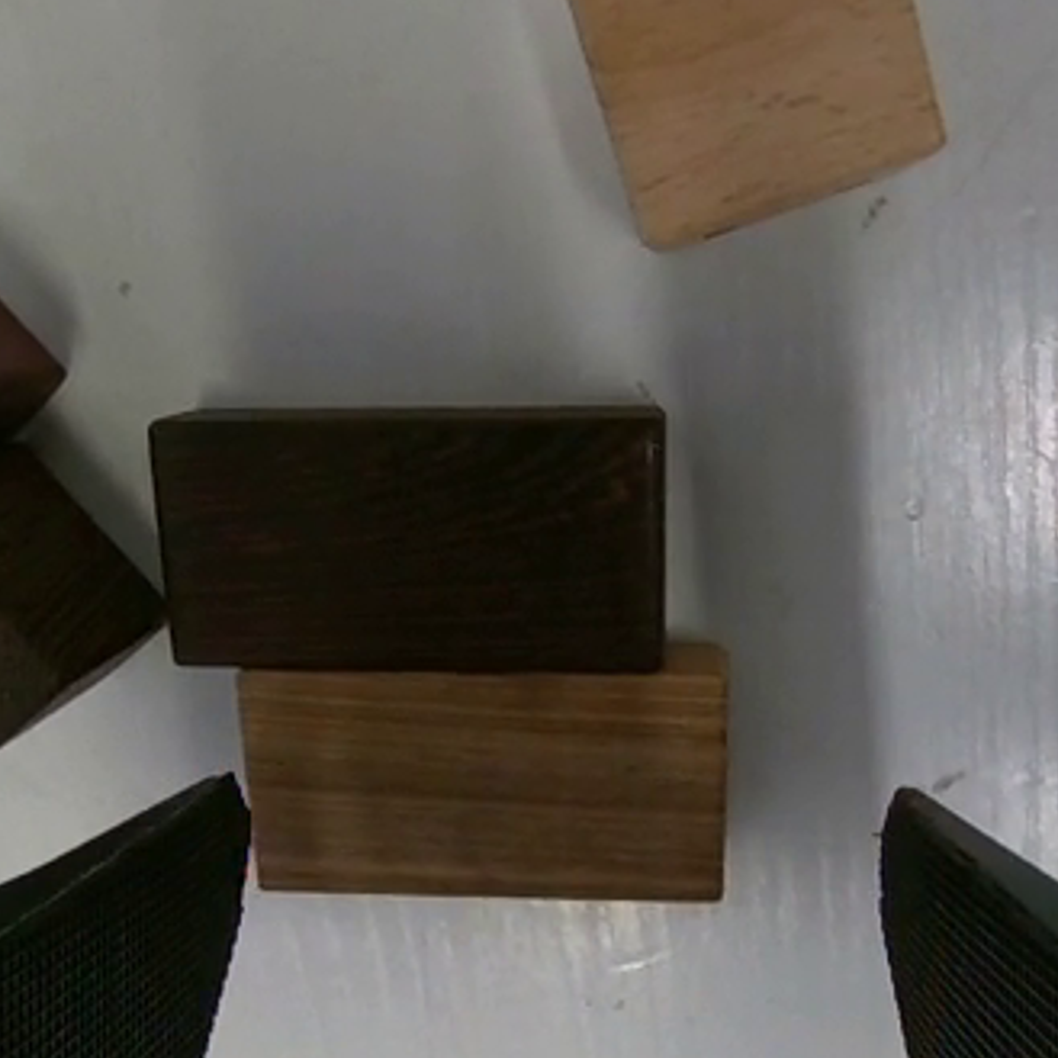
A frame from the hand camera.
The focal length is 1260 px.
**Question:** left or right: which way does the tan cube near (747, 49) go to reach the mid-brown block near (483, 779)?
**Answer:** Left

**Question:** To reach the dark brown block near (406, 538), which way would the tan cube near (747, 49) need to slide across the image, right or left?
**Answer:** Left

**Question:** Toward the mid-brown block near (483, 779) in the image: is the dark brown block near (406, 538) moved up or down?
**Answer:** Down

